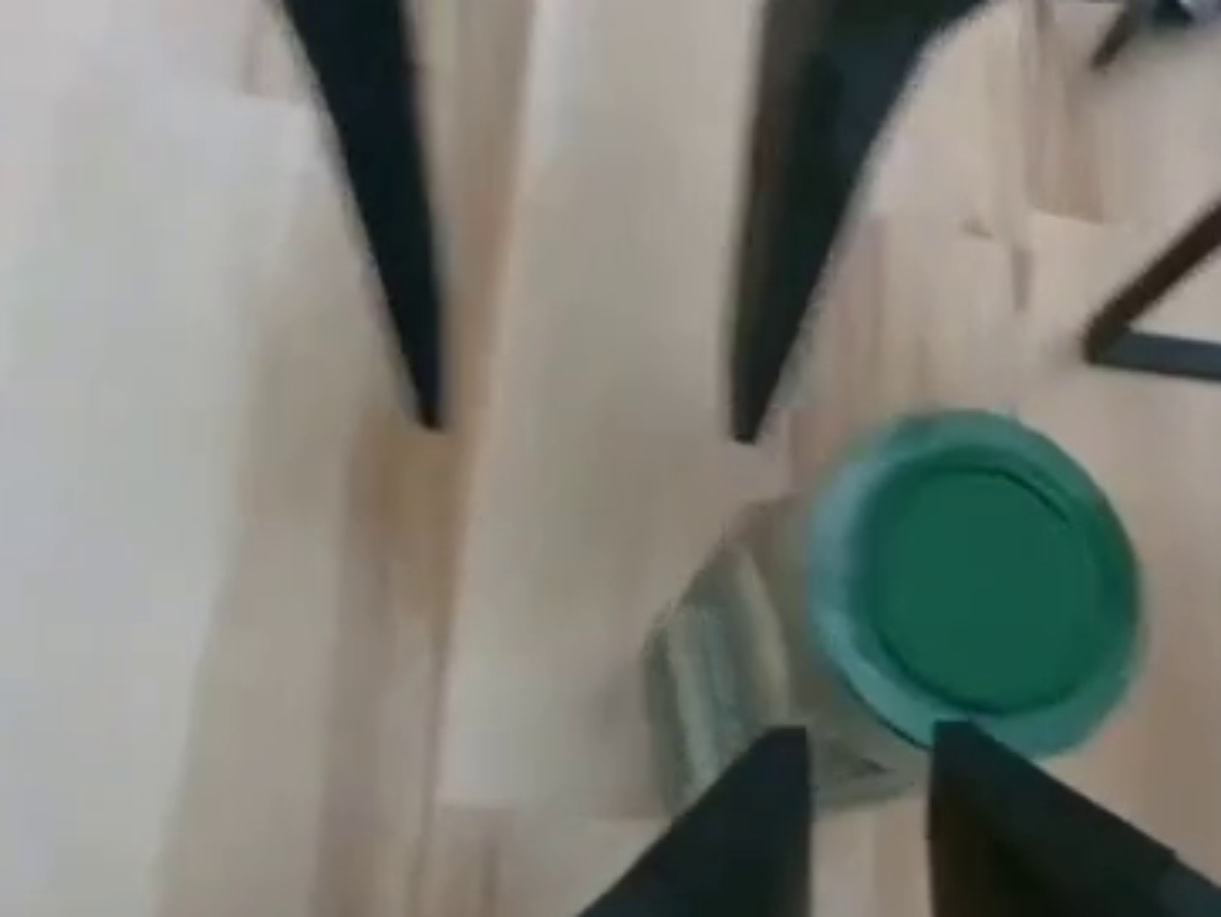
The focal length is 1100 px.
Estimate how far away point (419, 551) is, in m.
0.222
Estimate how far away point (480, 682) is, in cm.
21.8
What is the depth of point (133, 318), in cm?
21.9
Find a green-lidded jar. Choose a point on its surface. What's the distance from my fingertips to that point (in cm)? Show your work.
Where the fingertips would meet: pixel (878, 772), depth ≈ 10.9 cm
Green-lidded jar: pixel (919, 598), depth ≈ 12.8 cm
Forward = object depth - fingertip depth = 12.8 - 10.9 = 1.9 cm
Right of the fingertips ≈ 0.7 cm
Down from the fingertips ≈ -1.7 cm
Total distance = √(forward² + right² + down²) = √(1.9² + 0.7² + (-1.7)²) = 2.6 cm
